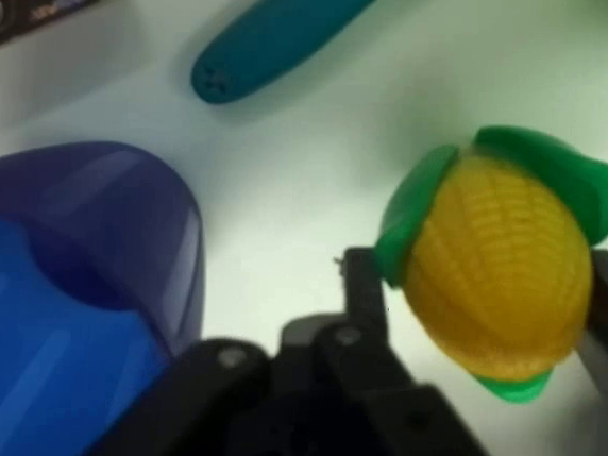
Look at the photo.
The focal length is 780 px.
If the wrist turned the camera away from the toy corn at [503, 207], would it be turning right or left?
Left.
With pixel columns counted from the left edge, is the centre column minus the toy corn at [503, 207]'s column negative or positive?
Negative.
